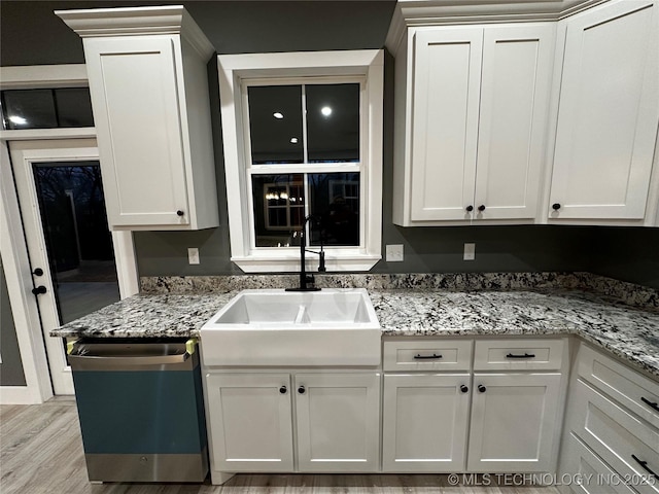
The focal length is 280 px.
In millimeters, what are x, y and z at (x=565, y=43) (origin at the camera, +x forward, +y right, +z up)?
(1381, 1165, 1003)

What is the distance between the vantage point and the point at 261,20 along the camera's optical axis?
5.69ft

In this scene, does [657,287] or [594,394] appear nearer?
[594,394]

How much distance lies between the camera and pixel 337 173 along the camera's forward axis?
1948 mm

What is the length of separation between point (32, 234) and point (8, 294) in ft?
1.55

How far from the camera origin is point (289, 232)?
6.66ft

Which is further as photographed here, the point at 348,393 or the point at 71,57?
the point at 71,57

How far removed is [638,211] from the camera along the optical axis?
1.30m

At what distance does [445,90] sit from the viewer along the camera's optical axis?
1446 mm

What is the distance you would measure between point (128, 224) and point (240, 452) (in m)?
1.38

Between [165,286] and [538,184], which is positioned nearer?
[538,184]

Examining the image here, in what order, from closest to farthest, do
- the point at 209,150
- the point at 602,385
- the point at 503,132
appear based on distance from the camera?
the point at 602,385, the point at 503,132, the point at 209,150

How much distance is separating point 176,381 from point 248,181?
1.27 metres

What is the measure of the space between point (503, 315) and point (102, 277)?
2.69m

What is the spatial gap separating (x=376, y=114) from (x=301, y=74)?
550 millimetres

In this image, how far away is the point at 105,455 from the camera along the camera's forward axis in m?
1.42

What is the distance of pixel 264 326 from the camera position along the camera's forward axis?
1.33m

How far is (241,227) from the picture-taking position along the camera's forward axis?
192cm

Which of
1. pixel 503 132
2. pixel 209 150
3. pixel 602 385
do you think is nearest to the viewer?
pixel 602 385

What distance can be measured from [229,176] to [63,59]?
1278 mm

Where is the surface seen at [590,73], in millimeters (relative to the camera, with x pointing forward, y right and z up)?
(1343, 1252, 832)

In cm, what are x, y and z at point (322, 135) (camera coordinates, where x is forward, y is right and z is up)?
(193, -5, 77)

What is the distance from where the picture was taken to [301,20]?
173 cm
